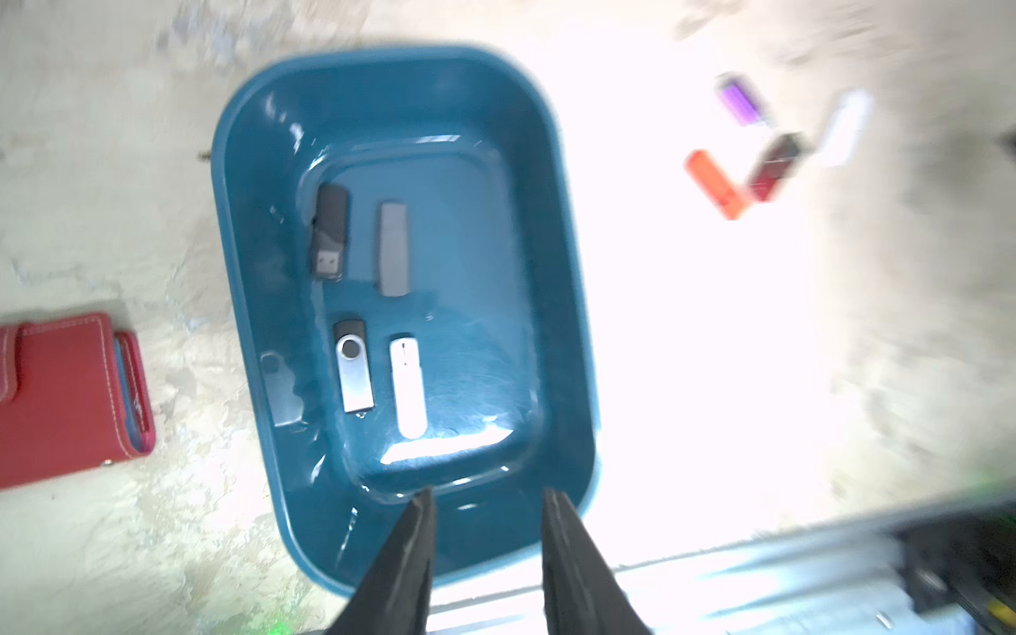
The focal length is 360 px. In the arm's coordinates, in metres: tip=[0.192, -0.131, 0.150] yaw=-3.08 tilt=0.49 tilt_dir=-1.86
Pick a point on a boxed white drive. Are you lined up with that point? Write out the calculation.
Boxed white drive: pixel (408, 387)
Where the gripper would land: (456, 388)
Offset right in the image ≈ -0.030 m
Offset up in the image ≈ 0.003 m
Image right, in the arm's axes = (cos(yaw), sin(yaw)) = (cos(-3.08), sin(-3.08)) = (-0.998, -0.062)
Image up, in the arm's axes = (-sin(yaw), cos(yaw)) = (0.062, -0.998)
Move = offset right × image right + offset up × image up = -0.030 × (-0.998, -0.062) + 0.003 × (0.062, -0.998) = (0.030, -0.001) m
Target = tip + move = (0.192, -0.131) + (0.030, -0.001) = (0.222, -0.132) m
Length of the move = √(0.030² + (-0.001)²) = 0.030 m
Lined up (within 0.02 m)? 0.030 ≥ 0.02, so no
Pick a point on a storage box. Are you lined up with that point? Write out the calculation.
Storage box: pixel (541, 263)
Where the gripper would land: (456, 388)
Offset right in the image ≈ 0.053 m
Offset up in the image ≈ 0.076 m
Image right, in the arm's axes = (cos(yaw), sin(yaw)) = (cos(-3.08), sin(-3.08)) = (-0.998, -0.062)
Image up, in the arm's axes = (-sin(yaw), cos(yaw)) = (0.062, -0.998)
Move = offset right × image right + offset up × image up = 0.053 × (-0.998, -0.062) + 0.076 × (0.062, -0.998) = (-0.048, -0.079) m
Target = tip + move = (0.192, -0.131) + (-0.048, -0.079) = (0.144, -0.210) m
Length of the move = √((-0.048)² + (-0.079)²) = 0.092 m
Lined up (within 0.02 m)? 0.092 ≥ 0.02, so no
